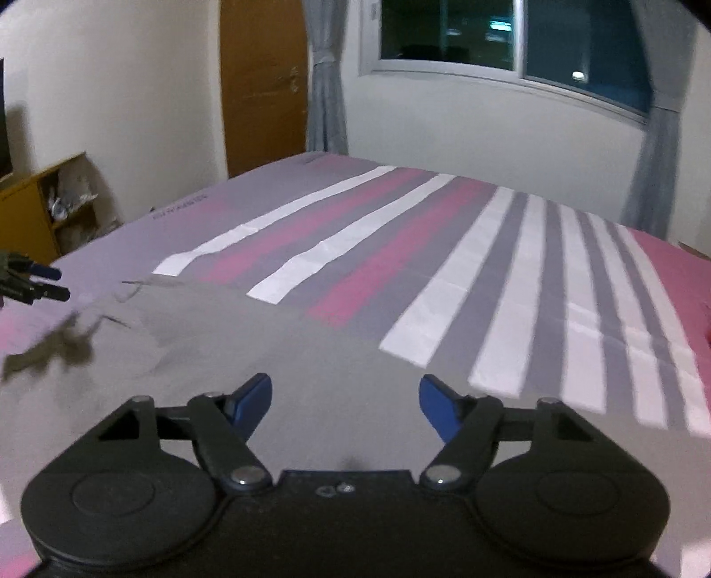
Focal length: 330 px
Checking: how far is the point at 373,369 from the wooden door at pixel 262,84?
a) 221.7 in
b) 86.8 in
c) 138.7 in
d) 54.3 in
b) 86.8 in
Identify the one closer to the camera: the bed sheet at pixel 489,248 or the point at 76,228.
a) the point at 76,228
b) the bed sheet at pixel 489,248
b) the bed sheet at pixel 489,248
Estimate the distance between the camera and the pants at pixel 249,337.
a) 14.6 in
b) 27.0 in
a) 14.6 in
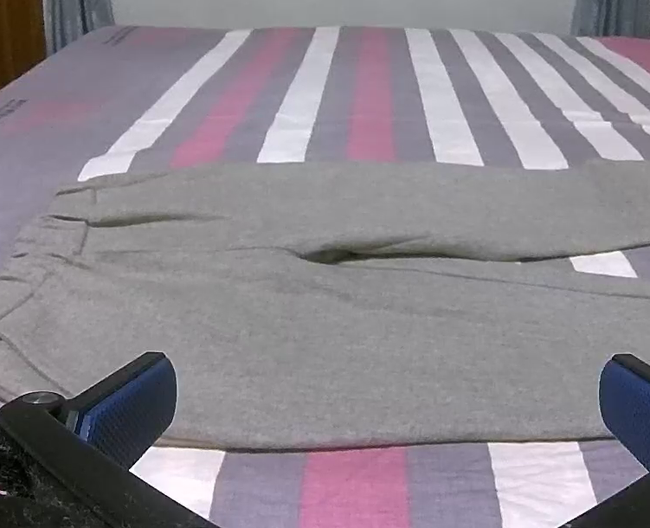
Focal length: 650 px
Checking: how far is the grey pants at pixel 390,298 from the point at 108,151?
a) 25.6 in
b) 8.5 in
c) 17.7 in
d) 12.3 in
c) 17.7 in
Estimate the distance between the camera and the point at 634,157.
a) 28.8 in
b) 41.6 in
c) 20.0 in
a) 28.8 in
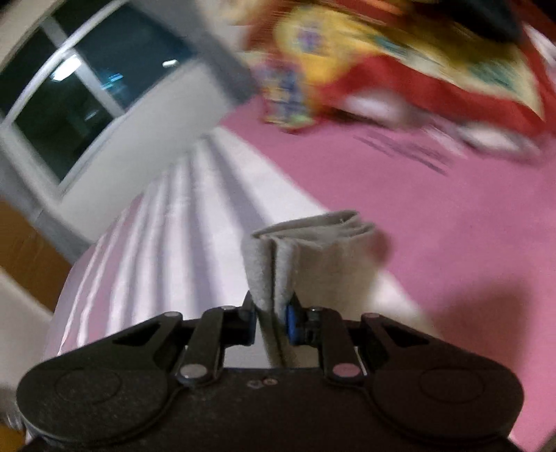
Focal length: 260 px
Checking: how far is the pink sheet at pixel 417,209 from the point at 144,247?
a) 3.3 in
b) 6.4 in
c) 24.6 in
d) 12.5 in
c) 24.6 in
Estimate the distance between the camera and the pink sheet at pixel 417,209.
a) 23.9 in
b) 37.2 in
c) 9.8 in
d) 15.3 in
c) 9.8 in
